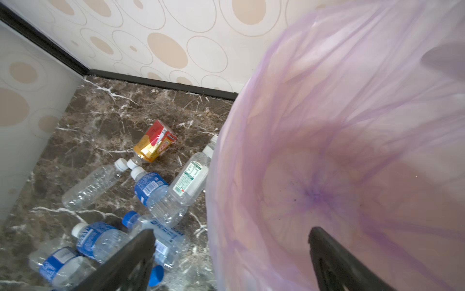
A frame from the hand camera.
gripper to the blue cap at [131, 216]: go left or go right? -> From what I can see, left.
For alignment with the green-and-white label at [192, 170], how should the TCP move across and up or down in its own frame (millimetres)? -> It's 83 mm left and 123 mm down in the gripper's frame.
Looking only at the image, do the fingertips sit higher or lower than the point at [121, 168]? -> The fingertips are lower in the image.
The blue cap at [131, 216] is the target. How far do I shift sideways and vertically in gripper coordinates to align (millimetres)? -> The alignment correction needed for the blue cap at [131, 216] in gripper coordinates is 228 mm left and 220 mm down.
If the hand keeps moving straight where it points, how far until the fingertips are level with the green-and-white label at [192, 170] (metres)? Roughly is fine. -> I'd say 0.24 m.
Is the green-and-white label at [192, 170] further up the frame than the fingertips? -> Yes.
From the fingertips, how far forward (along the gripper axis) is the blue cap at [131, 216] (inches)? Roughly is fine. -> 8 in.
